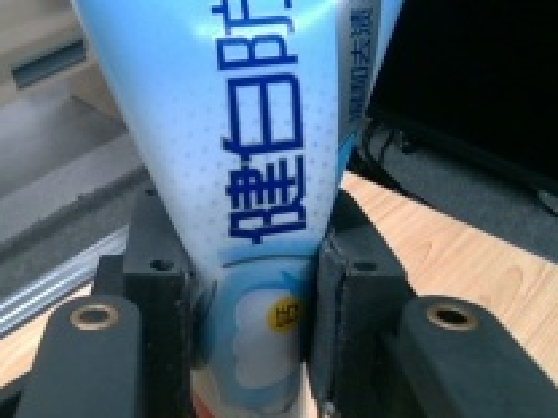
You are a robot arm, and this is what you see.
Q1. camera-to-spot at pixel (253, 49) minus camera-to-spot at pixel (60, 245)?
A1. Approx. -138.7 cm.

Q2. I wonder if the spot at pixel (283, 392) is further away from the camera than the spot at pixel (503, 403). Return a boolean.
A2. True

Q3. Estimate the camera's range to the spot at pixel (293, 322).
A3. Approx. 9.0 cm.

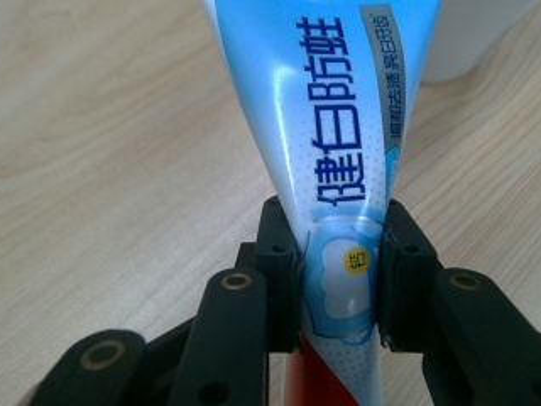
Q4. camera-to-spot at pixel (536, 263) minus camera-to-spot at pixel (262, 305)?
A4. Approx. 10.1 cm.

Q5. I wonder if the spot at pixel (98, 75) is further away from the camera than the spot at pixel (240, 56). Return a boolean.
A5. True

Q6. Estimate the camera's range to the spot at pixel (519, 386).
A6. Approx. 4.6 cm.

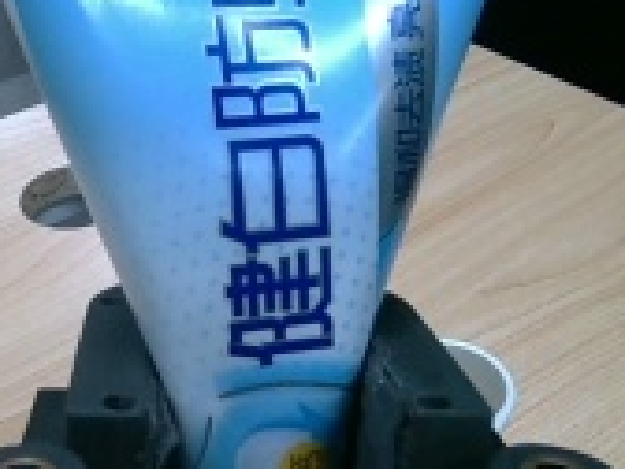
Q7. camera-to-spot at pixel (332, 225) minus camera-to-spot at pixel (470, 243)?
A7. Approx. -25.9 cm.

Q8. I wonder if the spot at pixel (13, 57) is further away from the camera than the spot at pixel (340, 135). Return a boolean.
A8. True

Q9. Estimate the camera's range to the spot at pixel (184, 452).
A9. Approx. 8.4 cm.

